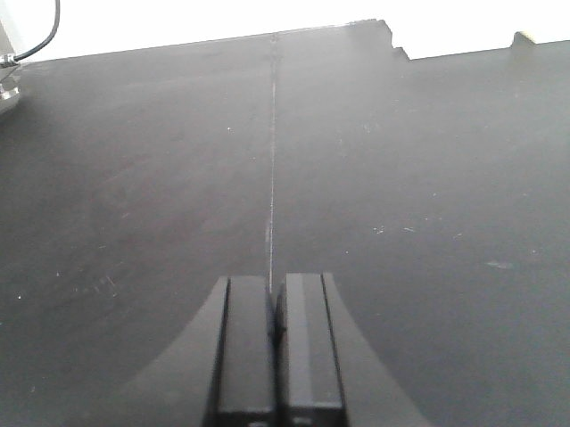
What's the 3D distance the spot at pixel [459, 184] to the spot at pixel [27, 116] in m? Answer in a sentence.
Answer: I get 0.544 m.
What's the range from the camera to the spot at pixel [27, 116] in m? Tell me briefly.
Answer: 0.579 m, roughly.
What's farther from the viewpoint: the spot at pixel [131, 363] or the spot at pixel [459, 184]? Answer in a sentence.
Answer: It would be the spot at pixel [459, 184].
